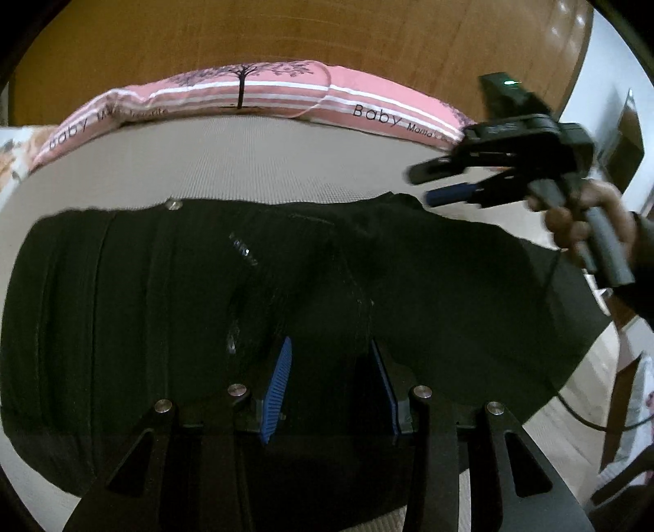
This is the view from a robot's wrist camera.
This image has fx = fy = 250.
* **the spot at [207, 133] depth from viewpoint:** 28.8 centimetres
* **the spot at [283, 316] depth from viewpoint:** 13.4 centimetres
* **depth separation the spot at [472, 218] to the spot at [439, 154]:** 13.0 centimetres
* **depth to the spot at [196, 181]:** 22.4 centimetres
